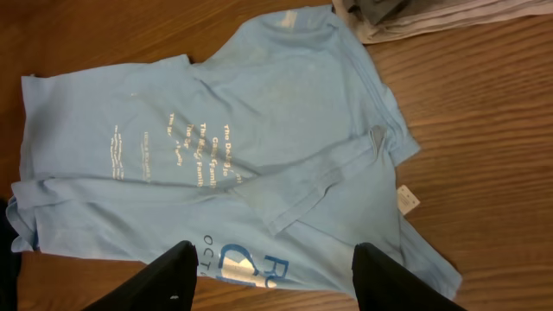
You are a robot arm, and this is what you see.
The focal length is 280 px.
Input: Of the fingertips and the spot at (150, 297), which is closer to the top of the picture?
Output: The fingertips.
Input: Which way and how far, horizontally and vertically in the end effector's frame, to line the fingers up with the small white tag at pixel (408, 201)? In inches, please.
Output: 5.9 inches to the right; 4.3 inches down.
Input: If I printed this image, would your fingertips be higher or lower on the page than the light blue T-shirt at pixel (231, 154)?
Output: Lower.
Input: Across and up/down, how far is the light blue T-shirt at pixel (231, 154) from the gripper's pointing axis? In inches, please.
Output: 2.4 inches to the left; 3.6 inches down.
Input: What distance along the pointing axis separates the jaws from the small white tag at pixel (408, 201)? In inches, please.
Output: 7.6 inches.
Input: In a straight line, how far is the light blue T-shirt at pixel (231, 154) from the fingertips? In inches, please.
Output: 11.9 inches.
